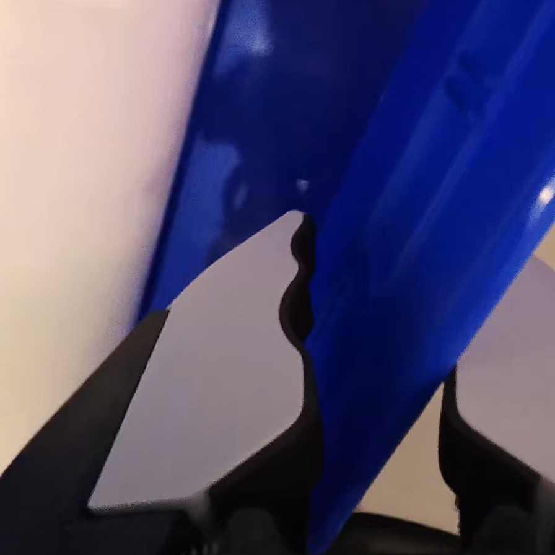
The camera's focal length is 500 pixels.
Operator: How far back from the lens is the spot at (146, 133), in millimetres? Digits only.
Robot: 126
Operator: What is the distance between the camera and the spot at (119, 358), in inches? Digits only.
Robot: 3.6
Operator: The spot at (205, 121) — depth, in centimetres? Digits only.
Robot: 16.4
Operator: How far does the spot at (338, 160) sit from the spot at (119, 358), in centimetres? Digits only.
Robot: 9.9
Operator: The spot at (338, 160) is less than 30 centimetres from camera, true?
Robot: Yes
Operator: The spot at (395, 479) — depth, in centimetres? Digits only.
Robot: 24.8
